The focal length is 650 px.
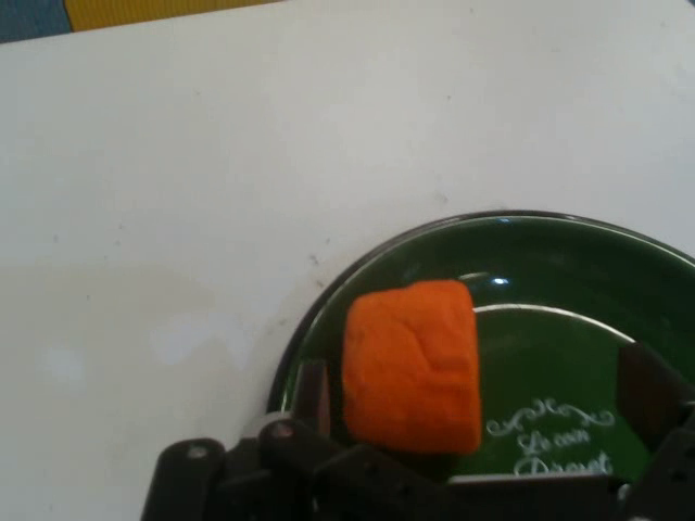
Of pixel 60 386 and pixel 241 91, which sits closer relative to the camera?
pixel 60 386

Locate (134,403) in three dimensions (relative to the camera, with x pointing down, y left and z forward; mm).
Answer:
(58, 87, 268)

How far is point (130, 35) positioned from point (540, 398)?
0.323m

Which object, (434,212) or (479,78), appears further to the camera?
(479,78)

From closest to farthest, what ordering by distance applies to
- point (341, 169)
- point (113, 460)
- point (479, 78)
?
point (113, 460), point (341, 169), point (479, 78)

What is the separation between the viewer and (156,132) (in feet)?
1.192

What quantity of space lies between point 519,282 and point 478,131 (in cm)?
11.6

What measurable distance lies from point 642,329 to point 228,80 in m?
0.266

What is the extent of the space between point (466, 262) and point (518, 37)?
0.213 metres

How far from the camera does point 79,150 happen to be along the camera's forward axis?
35.1 centimetres

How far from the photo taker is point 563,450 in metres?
0.267

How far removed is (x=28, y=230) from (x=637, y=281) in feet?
0.939

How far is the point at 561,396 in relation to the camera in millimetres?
281

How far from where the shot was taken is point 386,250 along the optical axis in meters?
0.299

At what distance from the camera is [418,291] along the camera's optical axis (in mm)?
253

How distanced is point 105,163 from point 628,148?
0.295 meters

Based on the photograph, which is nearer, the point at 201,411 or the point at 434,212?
the point at 201,411

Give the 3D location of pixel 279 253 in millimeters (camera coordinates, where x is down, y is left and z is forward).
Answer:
(-3, 34, 321)

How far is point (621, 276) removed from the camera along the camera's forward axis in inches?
12.02

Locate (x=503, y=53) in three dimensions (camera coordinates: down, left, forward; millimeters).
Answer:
(-136, -102, 436)

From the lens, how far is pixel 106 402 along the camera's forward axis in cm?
26.8

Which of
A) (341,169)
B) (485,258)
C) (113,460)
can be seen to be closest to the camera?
(113,460)

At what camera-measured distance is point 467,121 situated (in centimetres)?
39.2
